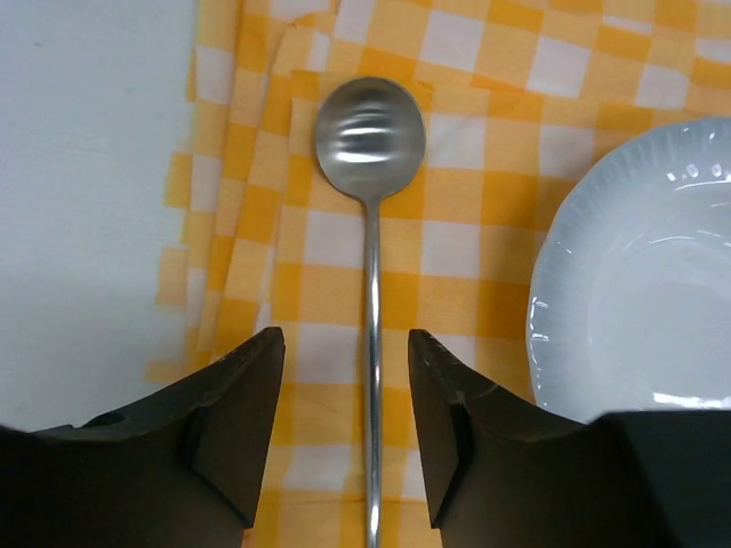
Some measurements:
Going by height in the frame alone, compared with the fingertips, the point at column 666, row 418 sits lower.
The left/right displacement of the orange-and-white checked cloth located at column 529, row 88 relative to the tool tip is 3.1 in right.
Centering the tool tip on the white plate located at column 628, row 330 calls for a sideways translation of 4.8 in right.
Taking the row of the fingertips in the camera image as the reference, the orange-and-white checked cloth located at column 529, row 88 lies above it.
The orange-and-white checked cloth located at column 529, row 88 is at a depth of 7.9 in.
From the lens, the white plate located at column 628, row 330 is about 7.7 in away.
